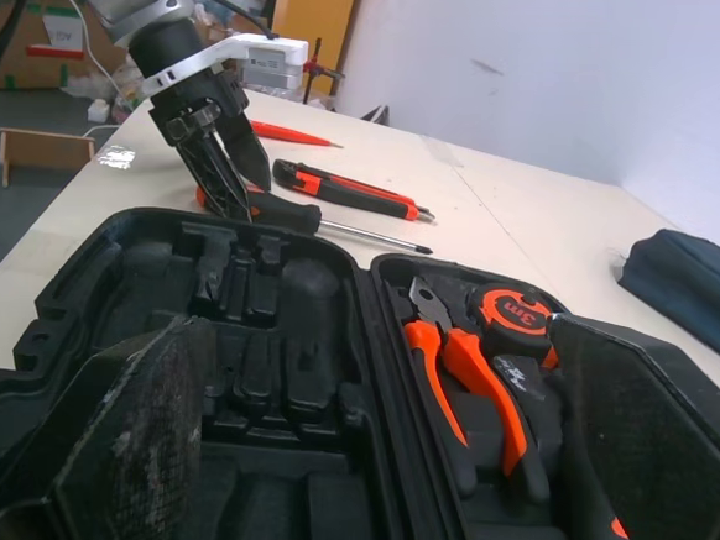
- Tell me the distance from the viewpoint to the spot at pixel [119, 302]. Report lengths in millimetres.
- Around 227 millimetres.
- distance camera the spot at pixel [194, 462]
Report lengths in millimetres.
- Its depth is about 83 millimetres.
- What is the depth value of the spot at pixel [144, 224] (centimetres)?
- Roughly 26.6 centimetres.
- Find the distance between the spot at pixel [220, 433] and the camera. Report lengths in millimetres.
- Estimated at 180 millimetres.
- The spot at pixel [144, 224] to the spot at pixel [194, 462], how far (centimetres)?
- 21.3 centimetres
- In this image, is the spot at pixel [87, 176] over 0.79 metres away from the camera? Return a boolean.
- false
